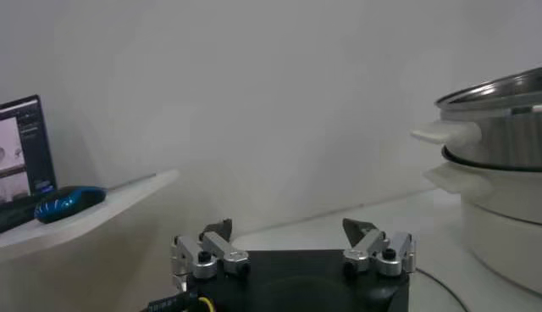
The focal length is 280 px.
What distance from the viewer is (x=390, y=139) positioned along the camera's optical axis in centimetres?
63.4

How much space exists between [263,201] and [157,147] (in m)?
0.291

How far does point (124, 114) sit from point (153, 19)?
0.229 m

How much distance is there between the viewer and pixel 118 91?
664 mm

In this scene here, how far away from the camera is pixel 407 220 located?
1.762 feet

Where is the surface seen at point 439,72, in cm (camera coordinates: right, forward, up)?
(36.0, 60.1, 18.7)

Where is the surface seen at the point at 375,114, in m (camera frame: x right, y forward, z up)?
(0.230, 0.627, 0.100)

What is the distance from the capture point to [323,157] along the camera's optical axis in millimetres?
654

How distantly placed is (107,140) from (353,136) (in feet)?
1.968

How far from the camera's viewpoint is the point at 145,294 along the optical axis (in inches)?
30.10

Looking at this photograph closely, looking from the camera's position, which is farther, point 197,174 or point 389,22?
point 197,174

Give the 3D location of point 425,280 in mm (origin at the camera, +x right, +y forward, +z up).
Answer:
(202, 367, -161)

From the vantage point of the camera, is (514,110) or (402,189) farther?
(402,189)

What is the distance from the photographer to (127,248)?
742mm

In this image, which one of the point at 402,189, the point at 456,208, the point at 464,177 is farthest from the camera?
the point at 402,189

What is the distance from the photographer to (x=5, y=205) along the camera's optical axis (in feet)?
1.974

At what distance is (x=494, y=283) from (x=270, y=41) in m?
0.569

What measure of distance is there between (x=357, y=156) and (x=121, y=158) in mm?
579

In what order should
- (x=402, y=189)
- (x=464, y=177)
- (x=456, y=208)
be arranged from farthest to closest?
(x=402, y=189) > (x=456, y=208) > (x=464, y=177)

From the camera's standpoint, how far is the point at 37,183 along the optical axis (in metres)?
0.612

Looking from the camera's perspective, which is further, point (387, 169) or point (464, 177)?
point (387, 169)

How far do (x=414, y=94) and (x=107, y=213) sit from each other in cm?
62.3

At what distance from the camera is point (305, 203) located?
2.219 feet
